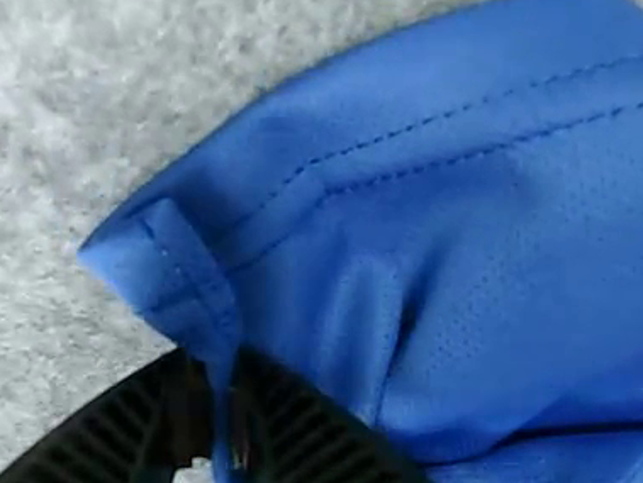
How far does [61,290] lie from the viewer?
0.463 feet

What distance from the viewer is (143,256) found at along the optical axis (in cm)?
12.1

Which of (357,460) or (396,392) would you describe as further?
(396,392)

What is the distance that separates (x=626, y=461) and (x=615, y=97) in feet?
0.25

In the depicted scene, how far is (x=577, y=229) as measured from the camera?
0.443 feet

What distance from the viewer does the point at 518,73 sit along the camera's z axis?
0.402ft

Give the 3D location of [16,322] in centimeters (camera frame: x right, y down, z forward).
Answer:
(-5.9, 1.6, 14.4)

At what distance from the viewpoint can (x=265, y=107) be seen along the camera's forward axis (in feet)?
0.40

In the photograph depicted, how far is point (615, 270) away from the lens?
0.14m

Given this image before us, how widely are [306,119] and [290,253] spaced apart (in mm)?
24

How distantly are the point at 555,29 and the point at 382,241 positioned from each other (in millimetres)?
42

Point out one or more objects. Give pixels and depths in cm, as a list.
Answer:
- blue shirt (470,253): 13.6 cm

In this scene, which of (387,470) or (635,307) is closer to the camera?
(387,470)

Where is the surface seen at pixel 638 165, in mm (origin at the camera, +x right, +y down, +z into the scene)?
(51, -12, 131)

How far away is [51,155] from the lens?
0.403 ft

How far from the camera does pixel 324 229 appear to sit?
0.431 feet

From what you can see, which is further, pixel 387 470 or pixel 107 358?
pixel 107 358

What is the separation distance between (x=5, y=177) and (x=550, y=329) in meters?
0.10
